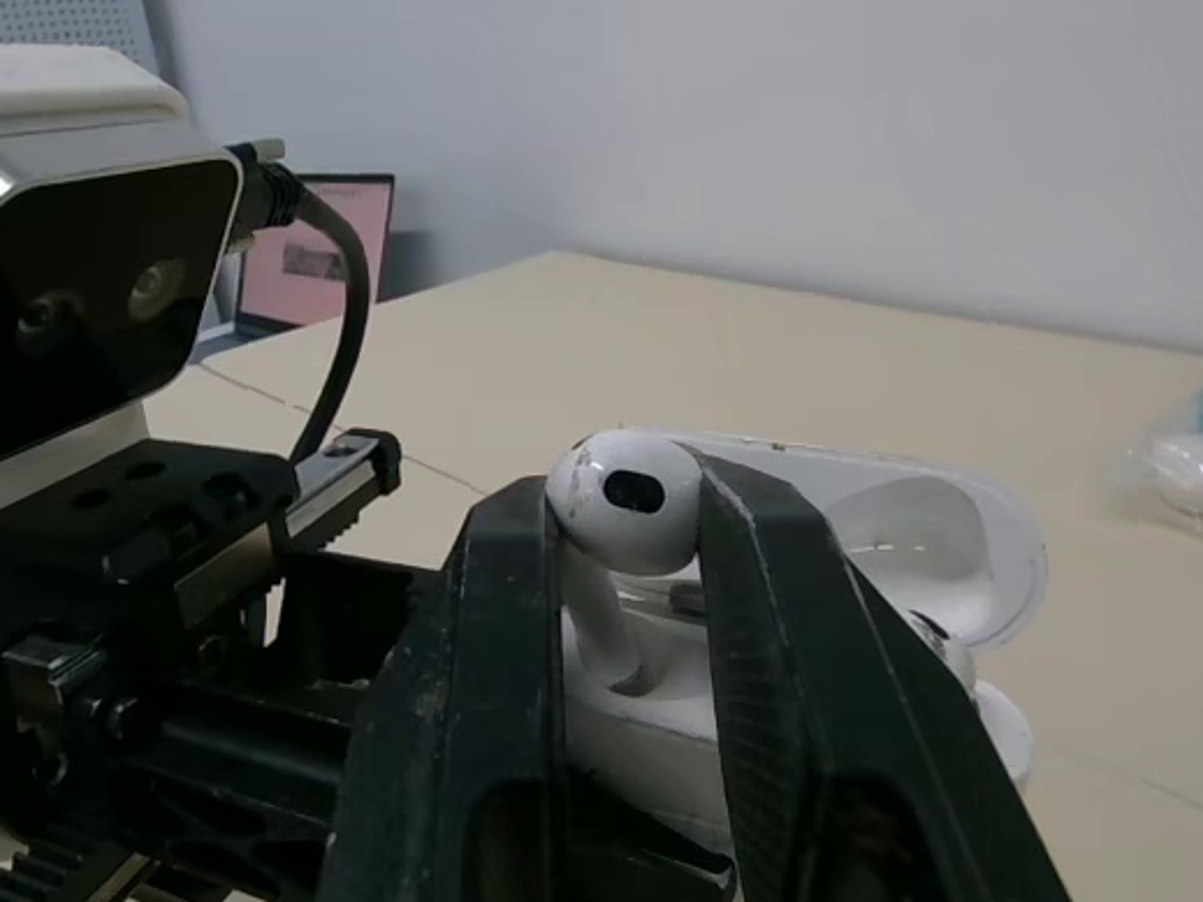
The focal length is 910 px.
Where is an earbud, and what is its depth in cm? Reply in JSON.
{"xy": [624, 488], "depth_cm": 9.1}
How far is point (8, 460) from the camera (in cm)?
12.4
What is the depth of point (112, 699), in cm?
11.1
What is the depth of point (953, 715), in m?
0.062
